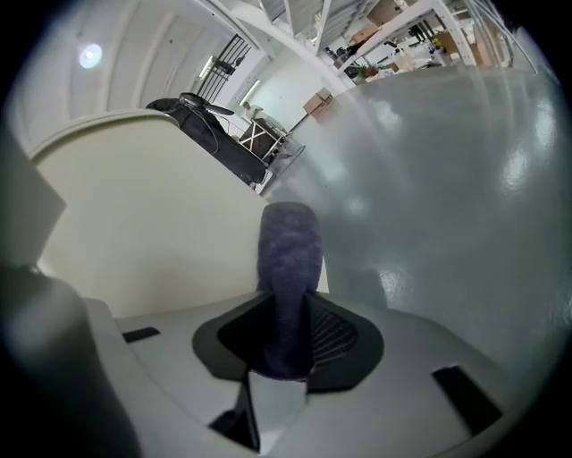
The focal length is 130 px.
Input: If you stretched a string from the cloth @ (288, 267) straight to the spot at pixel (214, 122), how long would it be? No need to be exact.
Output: Roughly 139 cm.
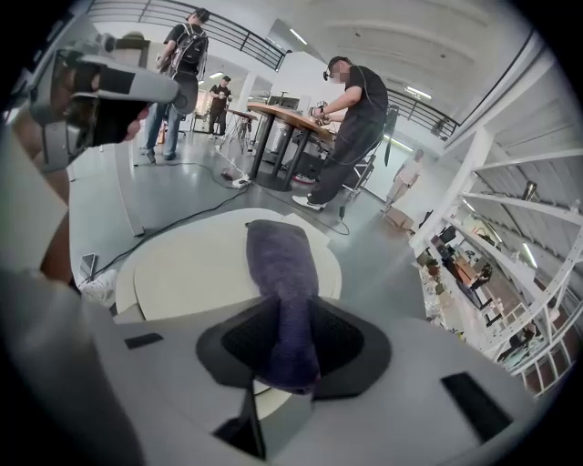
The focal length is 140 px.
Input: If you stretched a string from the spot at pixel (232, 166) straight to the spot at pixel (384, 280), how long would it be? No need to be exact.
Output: Roughly 209 cm.
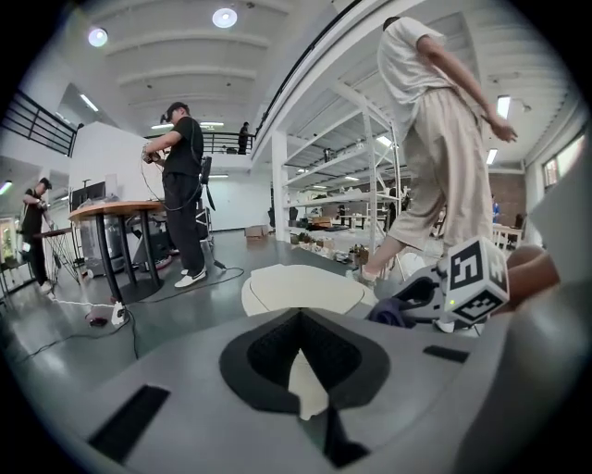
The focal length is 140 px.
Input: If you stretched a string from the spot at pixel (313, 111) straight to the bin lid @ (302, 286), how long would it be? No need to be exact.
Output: Roughly 325 cm.
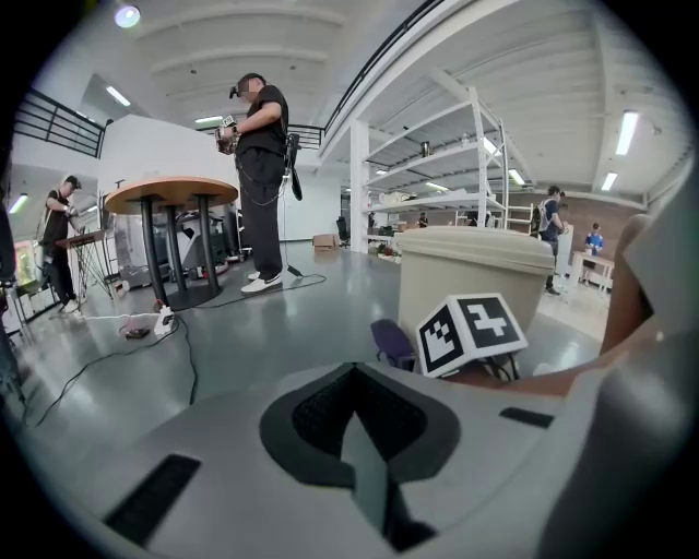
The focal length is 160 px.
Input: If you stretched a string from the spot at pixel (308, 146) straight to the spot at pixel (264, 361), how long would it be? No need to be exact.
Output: Roughly 579 cm.
